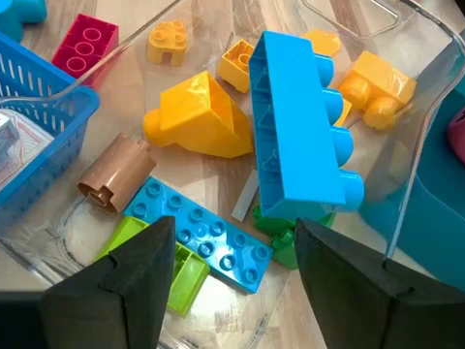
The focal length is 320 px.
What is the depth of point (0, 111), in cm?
15.8
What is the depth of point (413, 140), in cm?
23.4
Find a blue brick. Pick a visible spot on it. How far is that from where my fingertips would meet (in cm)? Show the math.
Where the fingertips would meet: at (237, 231), depth ≈ 10.9 cm
Blue brick: at (235, 255), depth ≈ 20.1 cm
Forward = object depth - fingertip depth = 20.1 - 10.9 = 9.2 cm
Right of the fingertips ≈ 0.8 cm
Down from the fingertips ≈ 3.1 cm
Straight-line distance = √(forward² + right² + down²) = √(9.2² + 0.8² + 3.1²) = 9.7 cm
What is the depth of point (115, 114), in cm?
23.9
